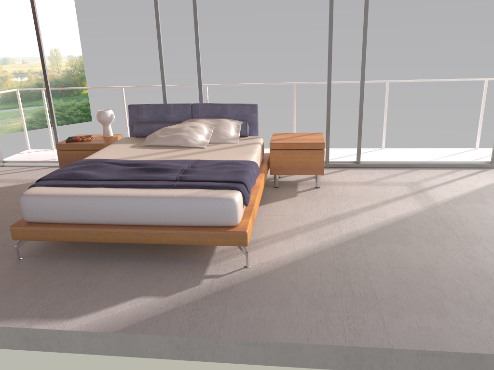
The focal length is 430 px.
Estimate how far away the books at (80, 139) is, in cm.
543.8
